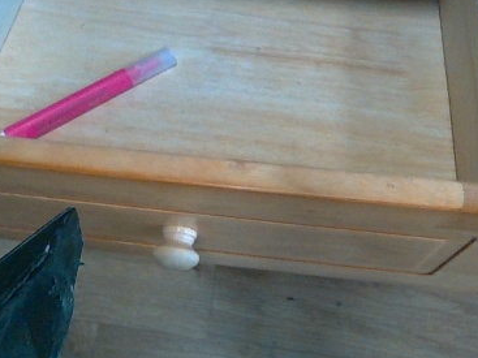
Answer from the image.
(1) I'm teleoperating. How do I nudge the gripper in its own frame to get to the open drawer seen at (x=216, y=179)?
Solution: You'd move 1.8 cm to the left, 6.4 cm down and 9.5 cm forward.
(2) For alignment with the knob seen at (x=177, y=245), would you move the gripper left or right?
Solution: That's left.
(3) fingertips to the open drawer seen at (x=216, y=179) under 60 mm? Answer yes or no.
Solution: No
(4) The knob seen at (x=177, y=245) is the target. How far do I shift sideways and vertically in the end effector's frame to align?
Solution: To center the knob seen at (x=177, y=245) on the tool axis, the gripper moves 4.1 cm to the left and 12.7 cm down.
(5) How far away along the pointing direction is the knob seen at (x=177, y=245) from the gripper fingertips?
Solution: Close to 12.0 cm.
